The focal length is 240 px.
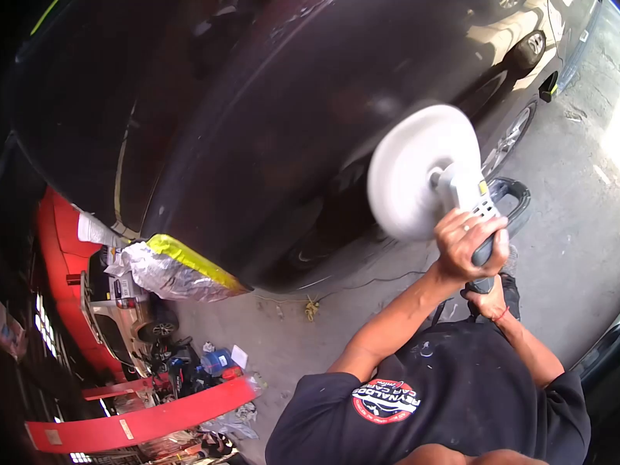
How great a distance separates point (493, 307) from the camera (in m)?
0.339

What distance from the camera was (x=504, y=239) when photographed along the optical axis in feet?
0.681

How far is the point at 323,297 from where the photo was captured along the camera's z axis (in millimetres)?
1658

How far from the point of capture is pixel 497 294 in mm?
344

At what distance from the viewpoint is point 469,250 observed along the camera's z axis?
0.223 meters

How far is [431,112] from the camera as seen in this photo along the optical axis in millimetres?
279

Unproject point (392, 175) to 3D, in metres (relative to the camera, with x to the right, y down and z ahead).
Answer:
(0.117, -0.082, 0.321)

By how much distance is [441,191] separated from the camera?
301 millimetres

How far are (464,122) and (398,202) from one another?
0.617ft

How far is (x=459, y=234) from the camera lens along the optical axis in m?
0.242

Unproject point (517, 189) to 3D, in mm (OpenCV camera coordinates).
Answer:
(316, -70, 259)

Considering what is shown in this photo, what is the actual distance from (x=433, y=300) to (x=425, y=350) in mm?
109

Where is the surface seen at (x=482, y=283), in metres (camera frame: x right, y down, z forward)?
(0.313, 0.093, 0.344)

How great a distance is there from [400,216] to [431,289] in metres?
0.123

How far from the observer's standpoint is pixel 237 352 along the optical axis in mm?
2617
